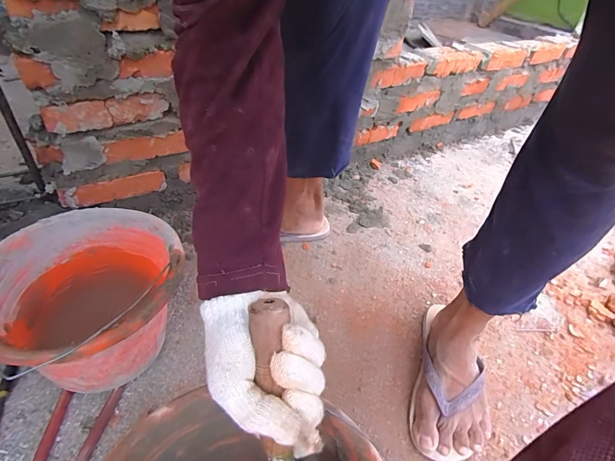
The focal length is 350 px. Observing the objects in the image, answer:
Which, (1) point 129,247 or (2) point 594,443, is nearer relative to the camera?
(2) point 594,443

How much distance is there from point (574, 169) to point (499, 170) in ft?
2.958

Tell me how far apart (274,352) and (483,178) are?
1017mm

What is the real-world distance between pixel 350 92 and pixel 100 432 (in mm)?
574

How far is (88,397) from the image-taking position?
452 millimetres

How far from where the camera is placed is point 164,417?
0.331m

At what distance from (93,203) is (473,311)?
2.196ft

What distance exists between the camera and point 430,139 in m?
1.154

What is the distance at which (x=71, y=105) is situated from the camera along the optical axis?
526 millimetres

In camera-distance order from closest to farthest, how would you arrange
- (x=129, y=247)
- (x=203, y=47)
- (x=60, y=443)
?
(x=203, y=47)
(x=60, y=443)
(x=129, y=247)

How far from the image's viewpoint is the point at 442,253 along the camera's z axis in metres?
0.785

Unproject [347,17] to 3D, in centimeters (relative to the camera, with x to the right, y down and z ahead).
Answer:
(5.1, -27.5, 45.3)

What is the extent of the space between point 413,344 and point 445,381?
10.0 cm

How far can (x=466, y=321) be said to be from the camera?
1.644ft

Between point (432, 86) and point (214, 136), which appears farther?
point (432, 86)

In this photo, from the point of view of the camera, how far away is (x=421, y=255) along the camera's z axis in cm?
77.2

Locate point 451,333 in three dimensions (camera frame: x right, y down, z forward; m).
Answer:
(0.208, 0.150, 0.518)

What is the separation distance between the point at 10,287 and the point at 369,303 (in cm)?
54.1

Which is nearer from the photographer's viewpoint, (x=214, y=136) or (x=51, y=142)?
(x=214, y=136)

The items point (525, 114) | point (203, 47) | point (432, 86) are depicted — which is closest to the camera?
point (203, 47)

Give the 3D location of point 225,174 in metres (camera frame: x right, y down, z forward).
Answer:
(-0.064, -0.043, 0.266)

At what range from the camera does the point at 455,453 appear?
468 mm

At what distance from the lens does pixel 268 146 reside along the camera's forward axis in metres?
0.279
